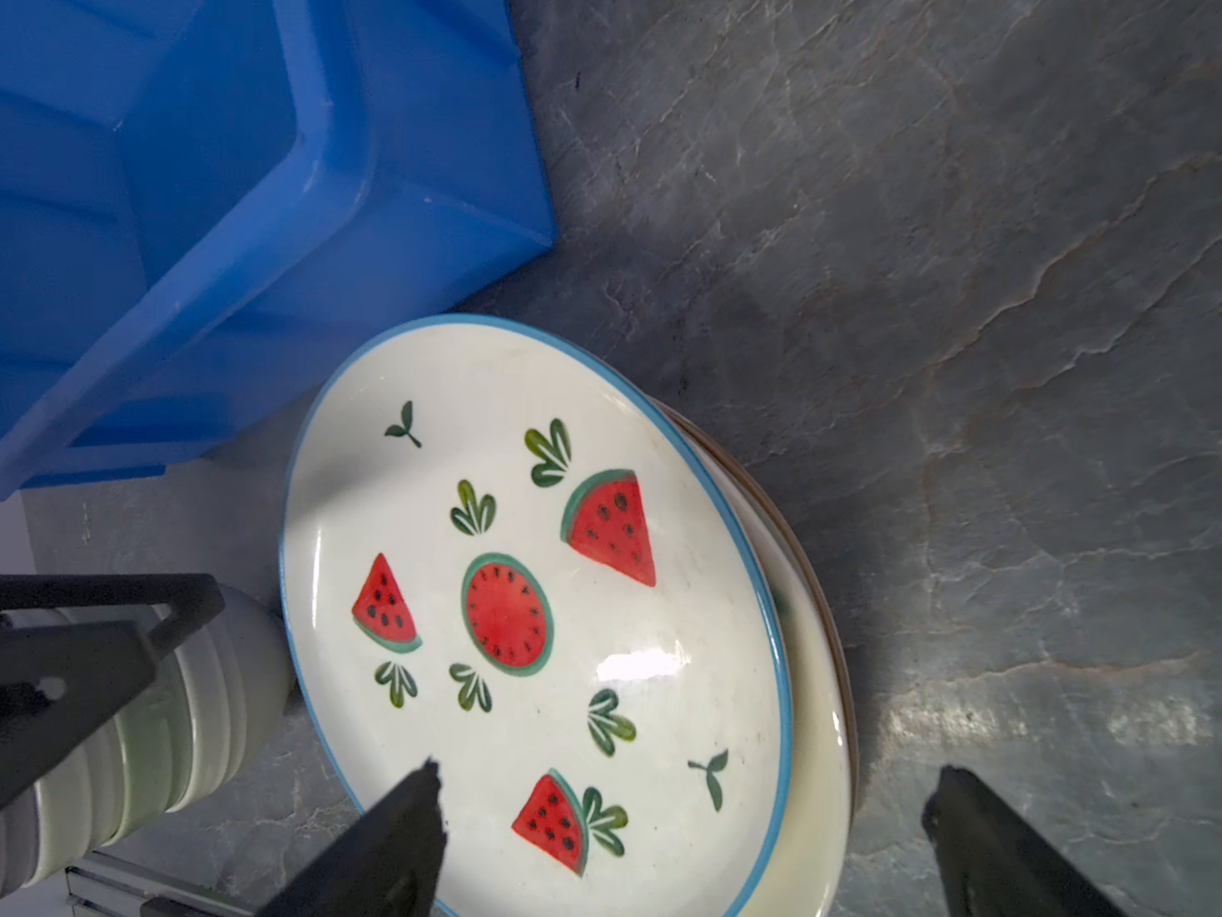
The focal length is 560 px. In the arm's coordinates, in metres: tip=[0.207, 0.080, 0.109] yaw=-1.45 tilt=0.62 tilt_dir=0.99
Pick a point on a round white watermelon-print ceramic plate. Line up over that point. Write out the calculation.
Round white watermelon-print ceramic plate: pixel (532, 622)
Spot straight below the gripper: (779, 683)
Offset right in the image: about -0.091 m
Offset up in the image: about -0.002 m
Image right, in the arm's axes = (cos(yaw), sin(yaw)) = (cos(-1.45), sin(-1.45)) = (0.121, -0.993)
Image up, in the arm's axes = (-sin(yaw), cos(yaw)) = (0.993, 0.121)
Move = offset right * image right + offset up * image up = -0.091 * (0.121, -0.993) + (-0.002) * (0.993, 0.121) = (-0.013, 0.090) m
New position = tip + move = (0.207, 0.080) + (-0.013, 0.090) = (0.194, 0.170) m
Distance to move = sqrt((-0.013)^2 + 0.090^2) = 0.091 m
Lined up before moving (within 0.02 m)? 0.091 >= 0.02, so no
